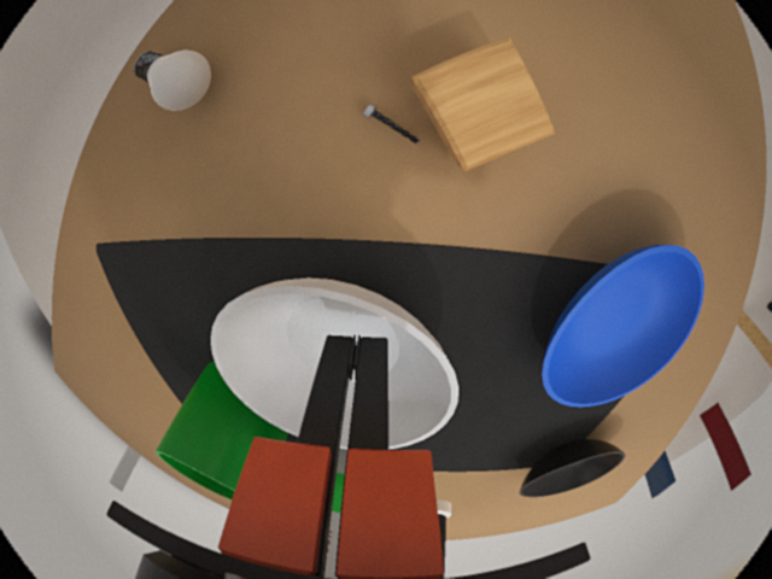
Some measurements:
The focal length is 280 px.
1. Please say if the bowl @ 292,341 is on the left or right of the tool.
Should be left.
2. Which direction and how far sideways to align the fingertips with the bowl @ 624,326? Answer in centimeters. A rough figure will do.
Estimate: 15 centimeters to the right.
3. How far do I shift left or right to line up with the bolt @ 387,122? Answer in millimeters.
Estimate: 14 millimeters to the right.
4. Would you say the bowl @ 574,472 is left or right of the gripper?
I'm going with right.
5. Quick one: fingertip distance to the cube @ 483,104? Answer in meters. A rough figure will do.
Around 0.10 meters to the cube @ 483,104.
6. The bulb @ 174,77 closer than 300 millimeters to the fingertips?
Yes
